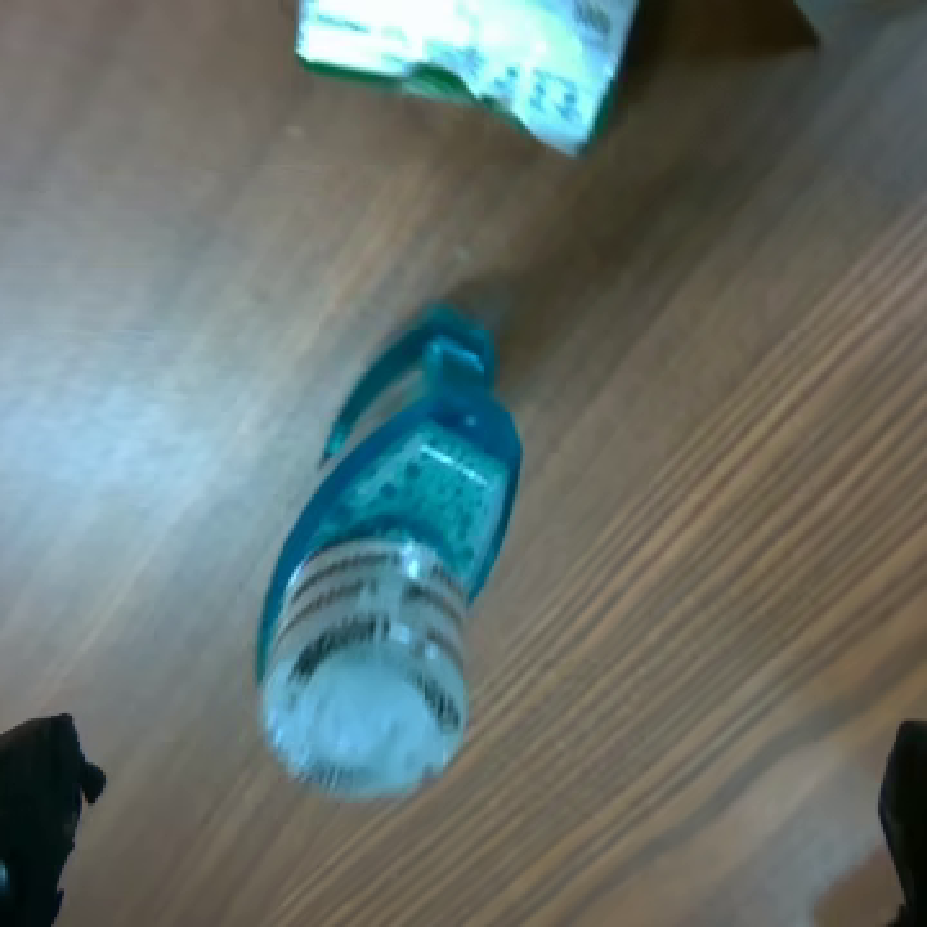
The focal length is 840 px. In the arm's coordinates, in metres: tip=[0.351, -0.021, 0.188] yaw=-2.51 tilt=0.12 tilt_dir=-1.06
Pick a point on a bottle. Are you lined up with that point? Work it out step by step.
Bottle: at (390, 552)
Going straight down, the gripper lands at: (475, 528)
Error right in the image ≈ -0.014 m
Error up in the image ≈ 0.003 m
Image right, in the arm's axes = (cos(yaw), sin(yaw)) = (cos(-2.51), sin(-2.51)) = (-0.807, -0.590)
Image up, in the arm's axes = (-sin(yaw), cos(yaw)) = (0.590, -0.807)
Move = error right * image right + error up * image up = -0.014 * (-0.807, -0.590) + 0.003 * (0.590, -0.807) = (0.013, 0.006) m
Goal = tip + move = (0.351, -0.021) + (0.013, 0.006) = (0.364, -0.015) m
Length of the move = sqrt(0.013^2 + 0.006^2) = 0.014 m
Lined up (within 0.02 m)? 0.014 < 0.02, so yes
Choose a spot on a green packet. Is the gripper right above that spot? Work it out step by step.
Green packet: at (516, 55)
Going straight down, the gripper lands at: (475, 528)
Error right in the image ≈ 0.010 m
Error up in the image ≈ 0.094 m
Image right, in the arm's axes = (cos(yaw), sin(yaw)) = (cos(-2.51), sin(-2.51)) = (-0.807, -0.590)
Image up, in the arm's axes = (-sin(yaw), cos(yaw)) = (0.590, -0.807)
Move = error right * image right + error up * image up = 0.010 * (-0.807, -0.590) + 0.094 * (0.590, -0.807) = (0.047, -0.082) m
Goal = tip + move = (0.351, -0.021) + (0.047, -0.082) = (0.398, -0.103) m
Length of the move = sqrt(0.047^2 + (-0.082)^2) = 0.095 m
Lined up (within 0.02 m)? 0.095 >= 0.02, so no
